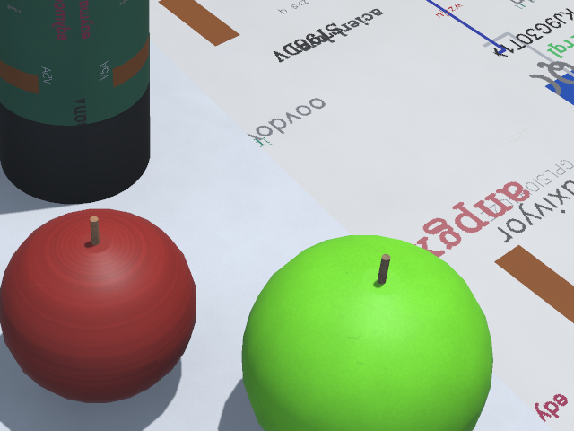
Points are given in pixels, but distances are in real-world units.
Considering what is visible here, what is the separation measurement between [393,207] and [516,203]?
5.1 cm

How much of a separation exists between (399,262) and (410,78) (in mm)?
196

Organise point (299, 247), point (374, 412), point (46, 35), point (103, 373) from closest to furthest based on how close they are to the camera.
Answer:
1. point (374, 412)
2. point (103, 373)
3. point (46, 35)
4. point (299, 247)

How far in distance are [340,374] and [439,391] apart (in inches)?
1.13

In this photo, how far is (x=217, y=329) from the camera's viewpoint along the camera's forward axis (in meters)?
0.416

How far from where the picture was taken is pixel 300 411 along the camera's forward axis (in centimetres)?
33.6

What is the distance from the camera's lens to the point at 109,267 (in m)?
0.356

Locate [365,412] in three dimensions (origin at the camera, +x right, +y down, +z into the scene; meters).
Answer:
(0.022, 0.055, 0.329)

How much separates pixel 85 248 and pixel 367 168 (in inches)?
6.23

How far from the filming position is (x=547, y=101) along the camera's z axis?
1.718ft

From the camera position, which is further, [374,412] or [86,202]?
[86,202]

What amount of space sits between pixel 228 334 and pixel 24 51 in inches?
4.76

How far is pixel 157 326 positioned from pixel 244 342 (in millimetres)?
27

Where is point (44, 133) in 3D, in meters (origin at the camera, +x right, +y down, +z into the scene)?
(-0.089, -0.030, 0.430)

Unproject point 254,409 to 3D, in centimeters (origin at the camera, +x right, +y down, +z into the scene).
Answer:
(-1.0, 5.8, 35.5)

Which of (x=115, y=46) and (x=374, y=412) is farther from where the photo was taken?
(x=115, y=46)

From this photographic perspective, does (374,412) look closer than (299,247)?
Yes

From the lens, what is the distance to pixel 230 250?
1.455 ft

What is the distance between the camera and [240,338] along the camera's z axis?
0.414 metres

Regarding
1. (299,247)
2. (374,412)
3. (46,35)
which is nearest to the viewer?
(374,412)

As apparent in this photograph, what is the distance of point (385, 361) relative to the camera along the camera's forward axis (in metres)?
0.329

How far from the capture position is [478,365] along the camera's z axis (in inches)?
13.54

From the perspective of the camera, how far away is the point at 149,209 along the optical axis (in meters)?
0.456
